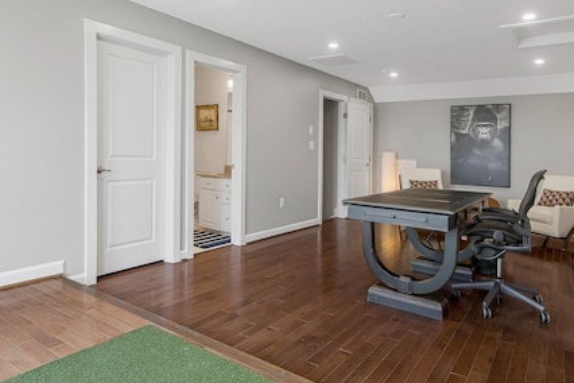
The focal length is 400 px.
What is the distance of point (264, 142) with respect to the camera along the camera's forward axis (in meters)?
4.96

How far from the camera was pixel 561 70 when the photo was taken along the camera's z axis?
567cm

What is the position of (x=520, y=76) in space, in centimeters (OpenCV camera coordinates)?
(360, -179, 607)

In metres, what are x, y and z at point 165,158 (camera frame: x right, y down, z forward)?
(-1.19, -0.33, 3.89)

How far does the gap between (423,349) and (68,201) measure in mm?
2675

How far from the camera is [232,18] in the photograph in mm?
3664

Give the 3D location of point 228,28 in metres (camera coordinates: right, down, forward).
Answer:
(-0.61, -1.69, 4.00)

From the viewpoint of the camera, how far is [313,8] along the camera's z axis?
11.2 ft

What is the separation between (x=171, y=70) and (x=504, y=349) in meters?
3.41

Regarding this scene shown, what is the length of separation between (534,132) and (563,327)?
4520 mm

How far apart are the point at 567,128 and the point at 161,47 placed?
5945mm

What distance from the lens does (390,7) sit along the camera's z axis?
3342mm

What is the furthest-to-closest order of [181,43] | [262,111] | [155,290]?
[262,111] > [181,43] > [155,290]

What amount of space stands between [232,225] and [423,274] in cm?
220

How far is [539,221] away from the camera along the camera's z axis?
5.06 m

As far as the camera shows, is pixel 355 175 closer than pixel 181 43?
No

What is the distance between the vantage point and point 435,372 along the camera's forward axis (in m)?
2.11

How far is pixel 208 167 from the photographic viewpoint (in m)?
7.00

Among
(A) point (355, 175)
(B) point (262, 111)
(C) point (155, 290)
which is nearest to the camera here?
(C) point (155, 290)

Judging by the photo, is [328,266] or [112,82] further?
[328,266]

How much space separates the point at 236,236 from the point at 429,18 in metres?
3.09

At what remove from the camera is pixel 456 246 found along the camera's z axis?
283 centimetres

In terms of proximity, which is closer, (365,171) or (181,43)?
(181,43)
